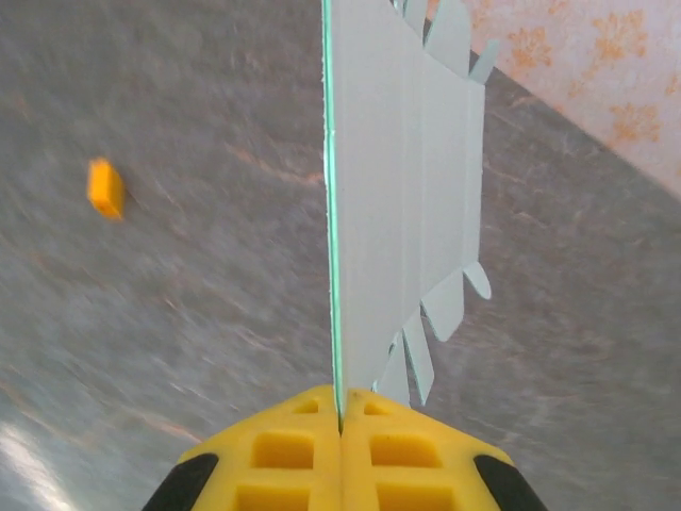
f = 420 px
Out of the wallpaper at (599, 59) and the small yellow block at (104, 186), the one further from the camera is the wallpaper.
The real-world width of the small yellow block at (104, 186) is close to 3 centimeters.
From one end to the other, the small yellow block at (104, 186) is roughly 5 centimeters.
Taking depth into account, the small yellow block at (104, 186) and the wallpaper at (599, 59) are 50 centimeters apart.
